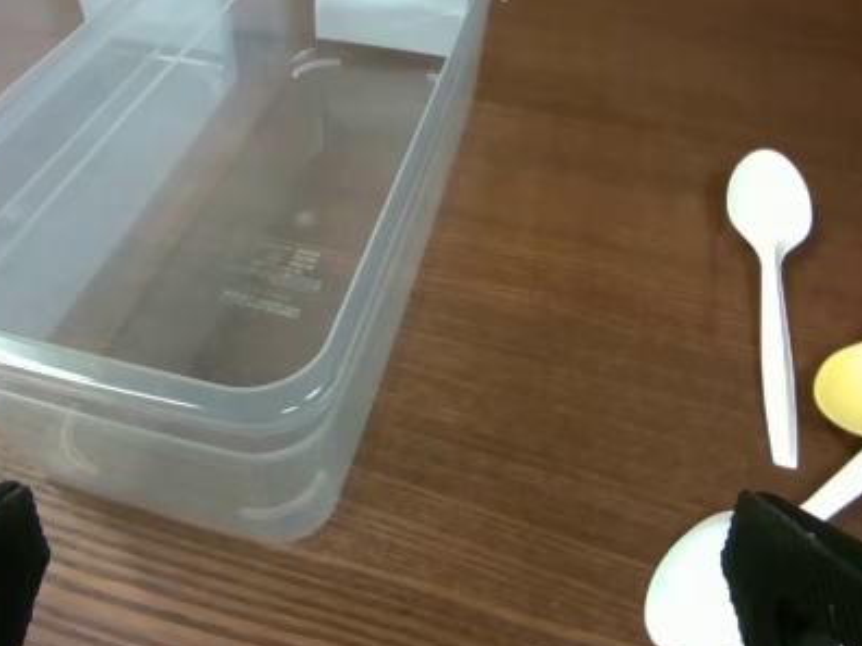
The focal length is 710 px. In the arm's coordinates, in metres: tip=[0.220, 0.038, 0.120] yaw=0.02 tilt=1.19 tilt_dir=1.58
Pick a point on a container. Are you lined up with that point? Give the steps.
Container: pixel (386, 135)
Spot straight below the gripper: below the image
Gap right in the image ≈ 0.003 m
Gap up in the image ≈ 0.272 m
Image right, in the arm's axes = (cos(yaw), sin(yaw)) = (cos(0.02), sin(0.02)) = (1.000, 0.020)
Image up, in the arm's axes = (-sin(yaw), cos(yaw)) = (-0.020, 1.000)
Move = gap right * image right + gap up * image up = 0.003 * (1.000, 0.020) + 0.272 * (-0.020, 1.000) = (-0.002, 0.272) m
New position = tip + move = (0.220, 0.038) + (-0.002, 0.272) = (0.218, 0.310) m
Distance to move = sqrt((-0.002)^2 + 0.272^2) = 0.272 m
Lined up (within 0.02 m)? 0.272 >= 0.02, so no
